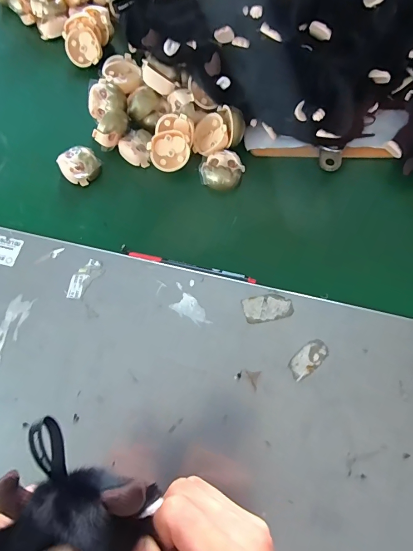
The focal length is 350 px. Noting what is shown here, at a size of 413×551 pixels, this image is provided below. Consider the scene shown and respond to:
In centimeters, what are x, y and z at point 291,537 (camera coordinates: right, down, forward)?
(6.9, 21.2, 28.6)

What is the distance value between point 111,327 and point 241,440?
162 mm

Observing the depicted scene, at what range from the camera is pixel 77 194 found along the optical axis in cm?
43.7

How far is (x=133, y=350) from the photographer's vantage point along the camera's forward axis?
0.343m

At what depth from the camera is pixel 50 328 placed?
353mm

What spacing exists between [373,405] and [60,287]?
326 millimetres

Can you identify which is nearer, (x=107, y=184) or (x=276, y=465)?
(x=276, y=465)

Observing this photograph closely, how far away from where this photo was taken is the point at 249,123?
1.427 feet

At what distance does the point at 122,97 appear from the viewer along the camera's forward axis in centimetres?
45.3

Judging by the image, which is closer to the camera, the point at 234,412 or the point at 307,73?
the point at 234,412

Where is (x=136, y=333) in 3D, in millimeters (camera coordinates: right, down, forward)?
(-69, 58, 348)

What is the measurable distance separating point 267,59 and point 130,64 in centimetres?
18.8

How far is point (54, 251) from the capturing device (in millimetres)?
379

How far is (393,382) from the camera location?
1.073ft

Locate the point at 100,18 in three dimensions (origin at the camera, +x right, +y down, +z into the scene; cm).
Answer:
(-14.6, -35.3, 48.3)

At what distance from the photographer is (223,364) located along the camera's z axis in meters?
0.337

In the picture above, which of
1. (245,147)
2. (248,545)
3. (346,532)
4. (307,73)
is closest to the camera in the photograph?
(248,545)

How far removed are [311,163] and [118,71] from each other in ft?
0.919

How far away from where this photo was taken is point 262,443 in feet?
1.032

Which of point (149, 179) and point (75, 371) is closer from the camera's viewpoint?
point (75, 371)

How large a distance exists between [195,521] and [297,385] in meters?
0.168

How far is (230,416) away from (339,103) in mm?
333

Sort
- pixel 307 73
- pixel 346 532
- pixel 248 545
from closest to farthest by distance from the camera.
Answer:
pixel 248 545, pixel 346 532, pixel 307 73
